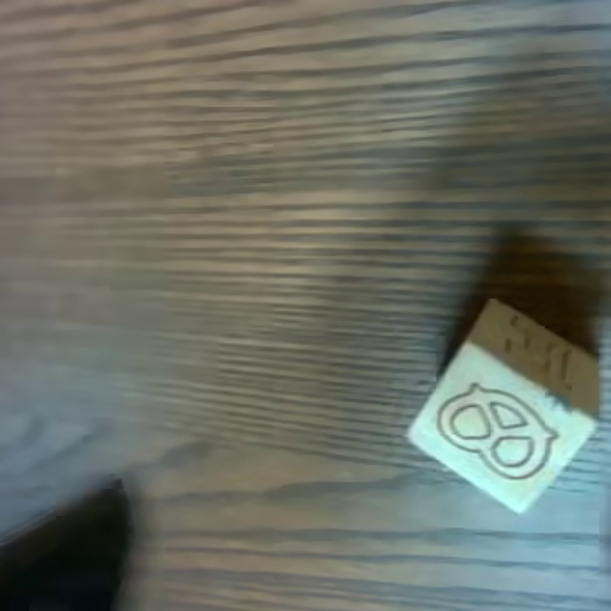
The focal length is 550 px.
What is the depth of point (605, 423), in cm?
13.6
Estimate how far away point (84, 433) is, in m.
0.208
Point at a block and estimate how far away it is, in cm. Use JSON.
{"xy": [504, 425], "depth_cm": 11.1}
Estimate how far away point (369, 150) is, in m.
0.136
